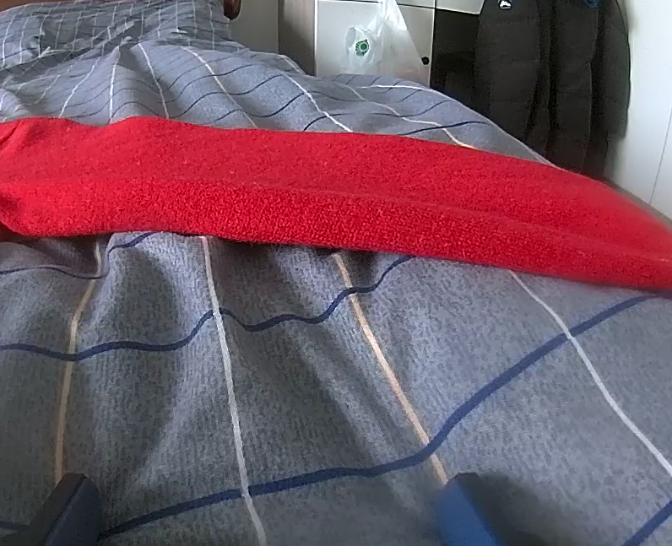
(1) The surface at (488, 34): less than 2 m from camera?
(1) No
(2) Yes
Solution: 2
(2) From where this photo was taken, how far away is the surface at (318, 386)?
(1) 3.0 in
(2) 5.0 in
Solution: 2
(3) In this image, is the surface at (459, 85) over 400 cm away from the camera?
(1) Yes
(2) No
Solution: 2
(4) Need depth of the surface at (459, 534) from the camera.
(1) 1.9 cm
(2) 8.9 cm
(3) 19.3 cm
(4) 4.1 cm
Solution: 2
